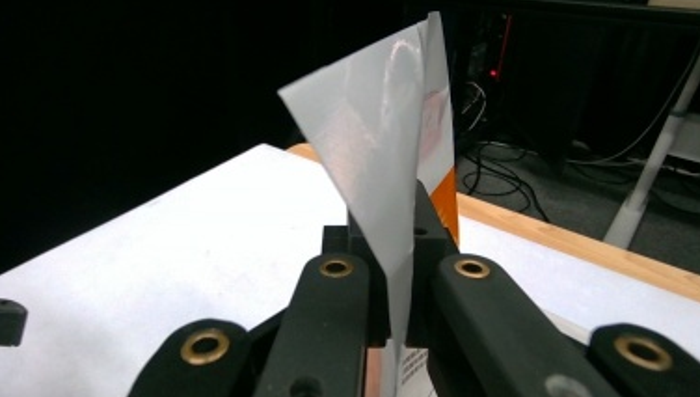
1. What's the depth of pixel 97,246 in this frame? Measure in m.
0.371
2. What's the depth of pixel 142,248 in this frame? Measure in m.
0.367
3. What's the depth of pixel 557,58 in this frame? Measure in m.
1.445
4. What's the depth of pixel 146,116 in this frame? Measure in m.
0.917
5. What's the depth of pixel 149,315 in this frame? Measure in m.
0.304
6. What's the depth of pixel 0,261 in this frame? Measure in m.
0.742
